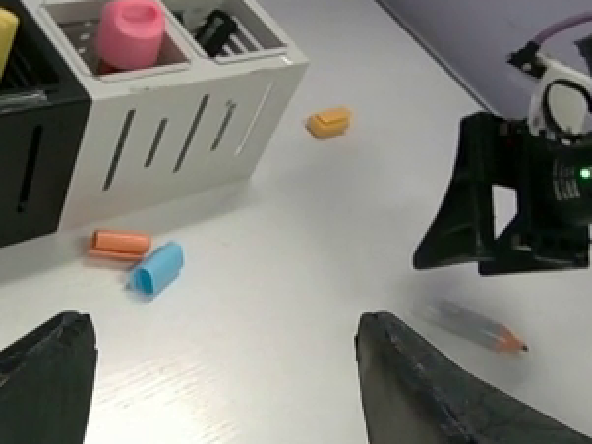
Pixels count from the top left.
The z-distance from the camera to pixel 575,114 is 0.544 metres.
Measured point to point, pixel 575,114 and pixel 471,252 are 0.120 metres apart.
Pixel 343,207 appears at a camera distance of 0.683 metres.
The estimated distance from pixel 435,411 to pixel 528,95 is 0.887 metres.
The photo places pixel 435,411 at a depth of 0.093 metres.
